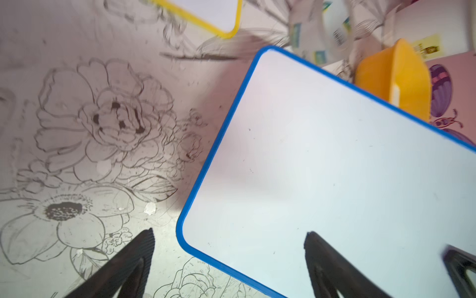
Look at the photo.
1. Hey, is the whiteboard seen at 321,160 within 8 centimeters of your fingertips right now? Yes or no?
No.
